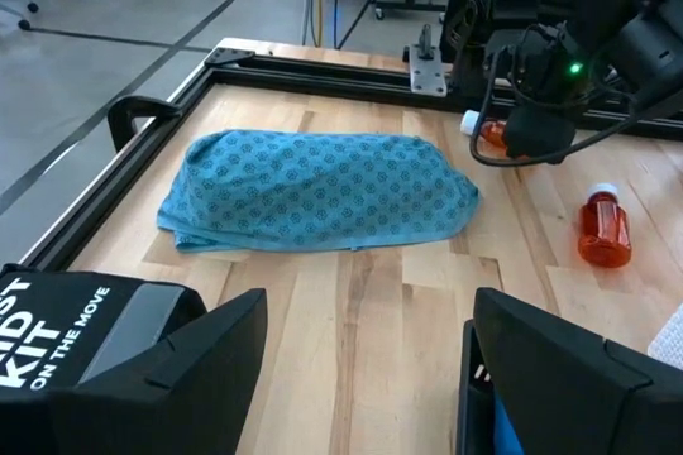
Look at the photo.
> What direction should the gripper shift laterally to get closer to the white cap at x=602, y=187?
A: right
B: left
A: right
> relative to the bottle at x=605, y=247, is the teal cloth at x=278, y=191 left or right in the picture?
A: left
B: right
A: left
